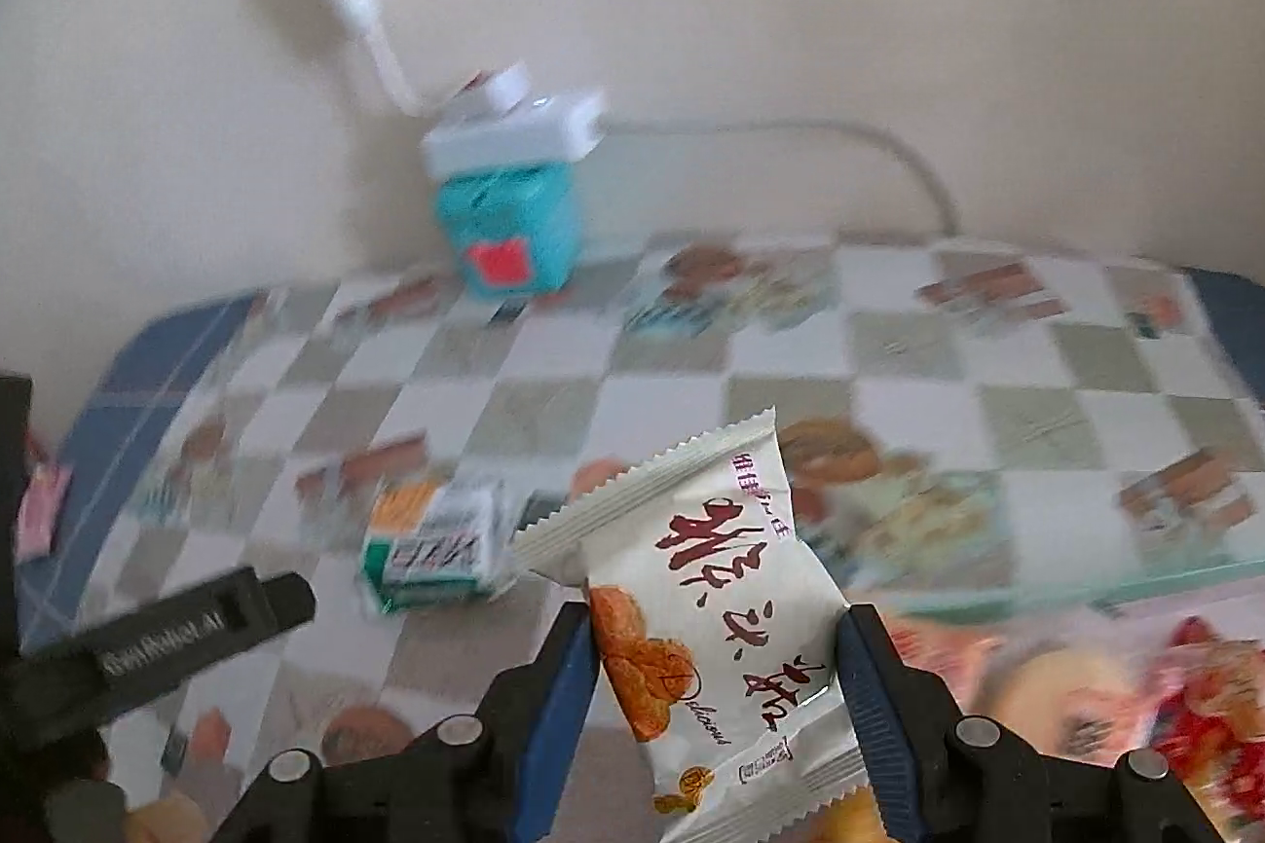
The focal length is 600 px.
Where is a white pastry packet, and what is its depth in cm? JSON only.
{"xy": [713, 613], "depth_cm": 11.7}
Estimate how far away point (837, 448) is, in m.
0.281
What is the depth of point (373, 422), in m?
0.319
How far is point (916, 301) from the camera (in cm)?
35.1
